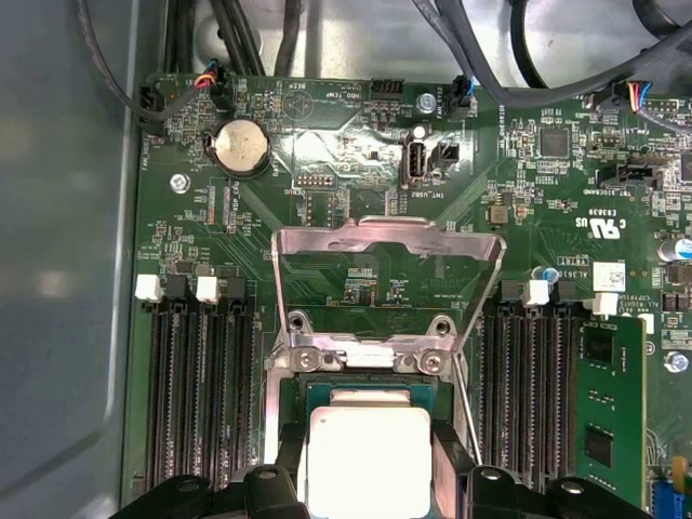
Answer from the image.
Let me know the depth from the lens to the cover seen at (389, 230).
16.6cm

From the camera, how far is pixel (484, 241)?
16.6cm

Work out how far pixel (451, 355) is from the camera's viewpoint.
16.2cm

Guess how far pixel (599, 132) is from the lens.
17.1cm

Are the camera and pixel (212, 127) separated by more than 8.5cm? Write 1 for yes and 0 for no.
1

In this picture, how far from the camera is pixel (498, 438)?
16.0cm

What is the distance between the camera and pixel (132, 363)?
15.8cm

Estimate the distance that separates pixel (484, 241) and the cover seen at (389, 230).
3.7cm

